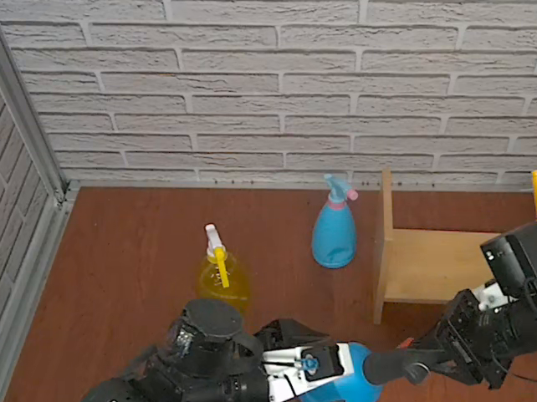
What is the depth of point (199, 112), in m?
1.13
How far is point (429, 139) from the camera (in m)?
1.18
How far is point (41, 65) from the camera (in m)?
1.06
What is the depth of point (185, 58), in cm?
104.2
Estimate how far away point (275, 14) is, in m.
0.98
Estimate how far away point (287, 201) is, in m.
1.22
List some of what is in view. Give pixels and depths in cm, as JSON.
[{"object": "small blue spray bottle", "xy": [333, 238], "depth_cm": 105.4}]
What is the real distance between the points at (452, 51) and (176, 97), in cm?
49.7
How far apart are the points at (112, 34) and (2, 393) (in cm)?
60.9
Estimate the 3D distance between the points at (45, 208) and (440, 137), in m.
0.81
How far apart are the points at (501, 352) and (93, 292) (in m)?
0.73
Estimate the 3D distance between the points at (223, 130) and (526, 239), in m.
0.72
